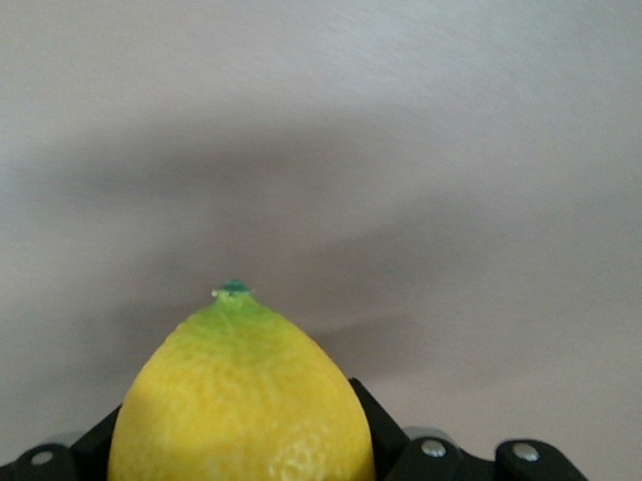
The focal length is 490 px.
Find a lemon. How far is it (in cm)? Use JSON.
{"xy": [242, 419], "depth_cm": 9.9}
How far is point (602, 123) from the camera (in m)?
0.175
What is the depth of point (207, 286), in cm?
20.0
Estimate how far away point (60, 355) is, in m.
0.207
